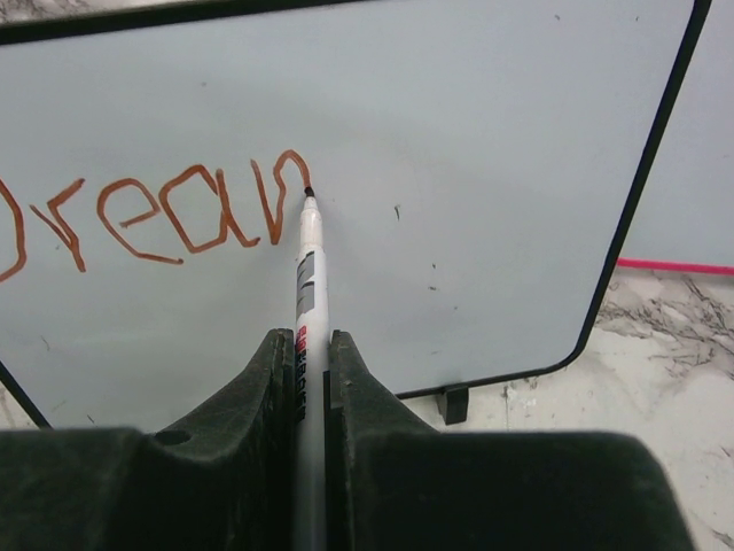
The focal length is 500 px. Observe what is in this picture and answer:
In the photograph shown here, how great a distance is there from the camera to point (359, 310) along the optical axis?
23.6 cm

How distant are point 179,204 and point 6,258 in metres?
0.073

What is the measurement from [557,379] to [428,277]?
0.486 feet

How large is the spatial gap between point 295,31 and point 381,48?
0.029 meters

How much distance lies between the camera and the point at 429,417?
31.2 cm

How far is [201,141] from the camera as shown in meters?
0.171

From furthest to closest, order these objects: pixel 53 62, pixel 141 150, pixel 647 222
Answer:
pixel 647 222, pixel 141 150, pixel 53 62

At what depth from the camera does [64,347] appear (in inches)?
8.50

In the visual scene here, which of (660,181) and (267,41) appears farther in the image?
(660,181)

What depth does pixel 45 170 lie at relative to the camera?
0.542 ft

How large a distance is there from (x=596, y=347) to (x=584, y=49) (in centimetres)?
21.2

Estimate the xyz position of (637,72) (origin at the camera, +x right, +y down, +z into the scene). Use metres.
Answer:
(0.099, -0.075, 0.189)

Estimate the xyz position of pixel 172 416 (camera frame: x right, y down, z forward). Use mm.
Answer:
(-105, 76, 259)

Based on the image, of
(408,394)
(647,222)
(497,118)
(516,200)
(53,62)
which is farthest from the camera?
(647,222)

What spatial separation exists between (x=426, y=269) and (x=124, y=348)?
145 millimetres

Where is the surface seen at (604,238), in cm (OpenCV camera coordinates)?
(11.0, -1.7, 23.8)

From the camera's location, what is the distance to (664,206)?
0.306 meters

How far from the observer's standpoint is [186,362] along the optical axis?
0.775 ft

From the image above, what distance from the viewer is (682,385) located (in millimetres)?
334

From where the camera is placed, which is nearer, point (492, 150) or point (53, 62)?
point (53, 62)

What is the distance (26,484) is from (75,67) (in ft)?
0.510

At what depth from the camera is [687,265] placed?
331 mm

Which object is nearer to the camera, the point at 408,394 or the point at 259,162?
the point at 259,162
